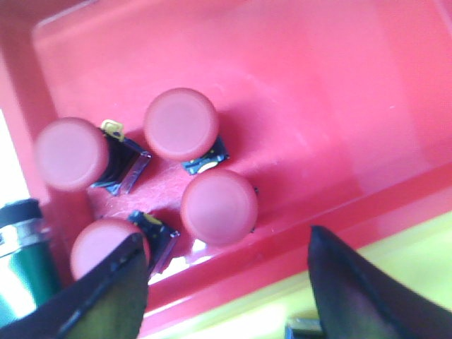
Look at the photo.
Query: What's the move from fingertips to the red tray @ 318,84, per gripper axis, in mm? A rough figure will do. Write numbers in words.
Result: Right: sixty-four millimetres, up: thirty-five millimetres, forward: one hundred fifty-six millimetres
